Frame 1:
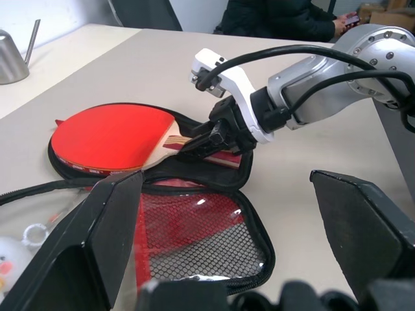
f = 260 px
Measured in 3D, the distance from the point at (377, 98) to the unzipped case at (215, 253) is 20.4 centimeters.
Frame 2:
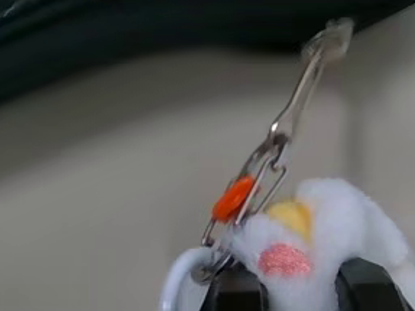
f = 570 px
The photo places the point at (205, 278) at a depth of 9.5 centimeters.
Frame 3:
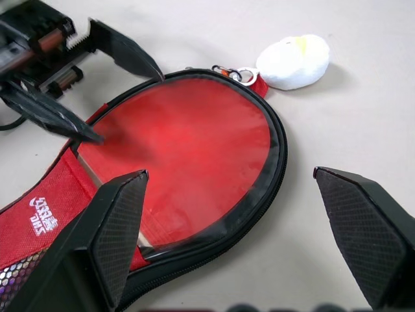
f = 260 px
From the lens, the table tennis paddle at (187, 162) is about 19.3 centimeters away.
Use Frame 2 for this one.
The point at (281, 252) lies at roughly 8.1 centimeters from the camera.
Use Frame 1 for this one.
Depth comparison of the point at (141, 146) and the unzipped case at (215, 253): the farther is the point at (141, 146).
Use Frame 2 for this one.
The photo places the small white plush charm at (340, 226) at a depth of 8.5 centimeters.
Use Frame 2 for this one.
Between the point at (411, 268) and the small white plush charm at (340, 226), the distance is 2.0 centimeters.
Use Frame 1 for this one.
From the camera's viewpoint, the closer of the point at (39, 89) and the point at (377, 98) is the point at (377, 98).
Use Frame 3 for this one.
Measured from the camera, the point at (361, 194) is 7.4 centimeters away.
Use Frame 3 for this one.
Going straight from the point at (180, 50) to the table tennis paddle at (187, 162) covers 15.3 centimeters.
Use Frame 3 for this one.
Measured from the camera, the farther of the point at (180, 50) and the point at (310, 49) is the point at (180, 50).
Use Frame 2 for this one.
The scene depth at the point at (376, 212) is 9.8 centimeters.
